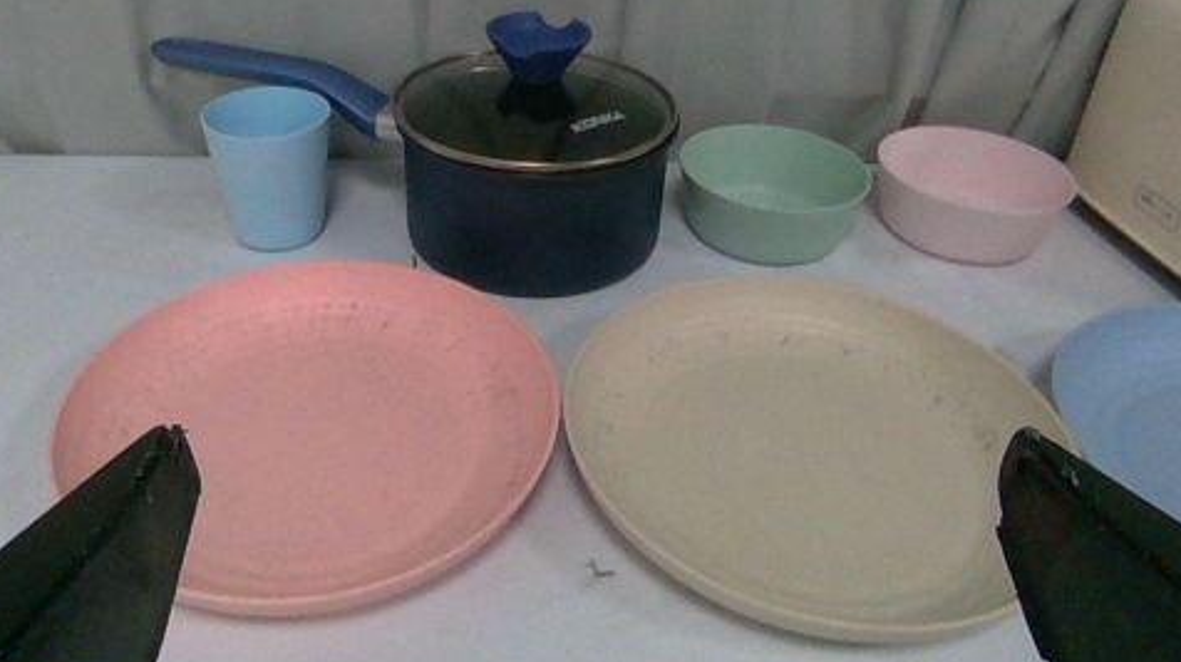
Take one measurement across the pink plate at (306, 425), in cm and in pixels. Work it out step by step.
Actual size ≈ 22.1 cm
Opposite edges: (49, 454), (557, 424)
Size in the image = √((557 - 49)² + (454 - 424)²) = 509 px
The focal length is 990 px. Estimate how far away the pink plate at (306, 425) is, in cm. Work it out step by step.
Distance from the camera = focal length · actual size / size in the image = 990 · 22.1 / 509 = 43.0 cm
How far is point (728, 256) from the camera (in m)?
0.614
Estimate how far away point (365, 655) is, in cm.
37.3
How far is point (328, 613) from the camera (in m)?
0.388
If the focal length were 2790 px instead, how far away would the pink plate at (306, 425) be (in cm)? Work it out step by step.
Distance from the camera = focal length · actual size / size in the image = 2790 · 22.1 / 509 = 121.1 cm
